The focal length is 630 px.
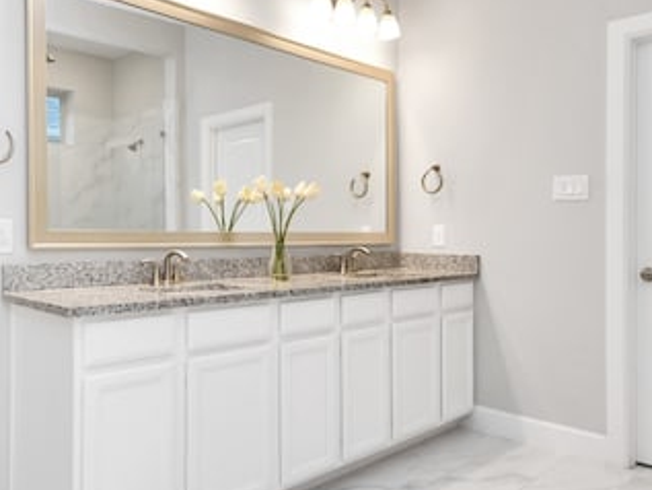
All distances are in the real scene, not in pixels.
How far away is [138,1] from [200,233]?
38.7 inches

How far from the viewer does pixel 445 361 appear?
10.8 feet

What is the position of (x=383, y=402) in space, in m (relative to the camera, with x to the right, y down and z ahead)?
(0.25, 0.70, 2.87)

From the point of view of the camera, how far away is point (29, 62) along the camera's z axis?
7.01 ft

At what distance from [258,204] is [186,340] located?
1.08 metres

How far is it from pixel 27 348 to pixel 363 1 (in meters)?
2.60

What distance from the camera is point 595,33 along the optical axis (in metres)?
3.09

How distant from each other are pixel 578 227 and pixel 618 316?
17.4 inches

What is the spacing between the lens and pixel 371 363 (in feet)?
9.19

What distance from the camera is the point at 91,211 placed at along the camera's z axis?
235cm

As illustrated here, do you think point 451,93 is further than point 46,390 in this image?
Yes

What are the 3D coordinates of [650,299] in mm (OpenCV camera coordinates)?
(1487, 249, 3068)

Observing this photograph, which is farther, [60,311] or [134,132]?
[134,132]

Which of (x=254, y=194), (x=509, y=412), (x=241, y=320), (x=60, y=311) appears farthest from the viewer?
(x=509, y=412)

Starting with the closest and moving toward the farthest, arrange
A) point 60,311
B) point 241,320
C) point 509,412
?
1. point 60,311
2. point 241,320
3. point 509,412

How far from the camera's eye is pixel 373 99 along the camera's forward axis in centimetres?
365

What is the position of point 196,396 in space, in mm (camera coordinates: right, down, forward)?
(-434, 500, 2081)

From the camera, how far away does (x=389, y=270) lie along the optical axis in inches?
140

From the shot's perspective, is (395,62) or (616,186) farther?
(395,62)

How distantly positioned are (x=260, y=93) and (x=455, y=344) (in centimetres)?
162

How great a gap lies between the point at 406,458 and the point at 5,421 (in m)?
1.83

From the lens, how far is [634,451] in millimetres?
3101

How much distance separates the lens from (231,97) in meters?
2.89
